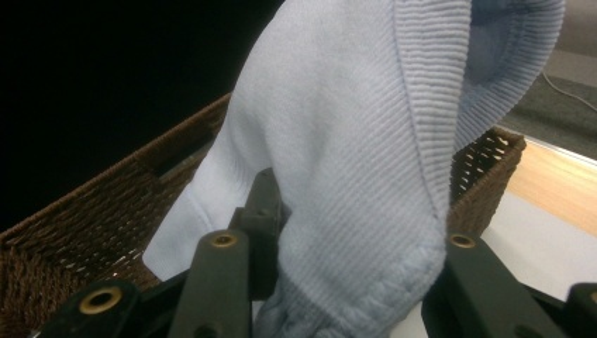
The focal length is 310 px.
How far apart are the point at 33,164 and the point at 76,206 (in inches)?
2.15

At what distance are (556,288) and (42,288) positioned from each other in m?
0.46

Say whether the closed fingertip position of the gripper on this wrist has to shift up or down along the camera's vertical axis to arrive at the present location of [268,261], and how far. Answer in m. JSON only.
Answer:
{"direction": "down", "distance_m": 0.017}

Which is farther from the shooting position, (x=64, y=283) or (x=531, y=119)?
(x=531, y=119)

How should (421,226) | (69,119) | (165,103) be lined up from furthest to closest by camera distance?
(165,103) > (69,119) > (421,226)

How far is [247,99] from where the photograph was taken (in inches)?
4.58

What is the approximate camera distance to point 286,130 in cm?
9.2

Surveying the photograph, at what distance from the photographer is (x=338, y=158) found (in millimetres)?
68

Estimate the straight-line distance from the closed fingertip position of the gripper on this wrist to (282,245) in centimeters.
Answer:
4.0

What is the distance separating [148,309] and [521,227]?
346mm

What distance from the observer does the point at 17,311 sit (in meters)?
0.25

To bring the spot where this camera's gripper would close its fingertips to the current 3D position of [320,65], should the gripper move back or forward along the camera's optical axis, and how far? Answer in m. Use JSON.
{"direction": "back", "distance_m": 0.029}

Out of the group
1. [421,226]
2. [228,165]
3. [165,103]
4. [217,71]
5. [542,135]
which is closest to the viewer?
[421,226]

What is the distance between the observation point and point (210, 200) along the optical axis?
15.6 cm

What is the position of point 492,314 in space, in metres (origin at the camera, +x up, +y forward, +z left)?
(-0.025, 0.052, -0.033)

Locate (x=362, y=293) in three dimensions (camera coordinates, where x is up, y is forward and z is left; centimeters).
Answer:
(-2.6, 6.3, -1.3)

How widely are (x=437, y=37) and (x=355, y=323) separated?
6.1 cm

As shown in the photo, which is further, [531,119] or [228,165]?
[531,119]

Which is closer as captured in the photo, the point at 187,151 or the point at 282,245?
the point at 282,245

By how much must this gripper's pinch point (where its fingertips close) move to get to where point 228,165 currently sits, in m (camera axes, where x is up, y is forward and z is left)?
(0.008, 0.040, 0.043)

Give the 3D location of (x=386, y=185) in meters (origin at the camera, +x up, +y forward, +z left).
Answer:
(-0.003, 0.063, -0.018)

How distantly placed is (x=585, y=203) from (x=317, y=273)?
39.2 cm

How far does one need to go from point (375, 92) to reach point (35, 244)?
373 mm

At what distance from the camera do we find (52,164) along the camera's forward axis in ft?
0.98

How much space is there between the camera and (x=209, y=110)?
0.33 metres

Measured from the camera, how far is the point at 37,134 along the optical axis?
0.28 m

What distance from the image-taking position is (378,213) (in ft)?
0.20
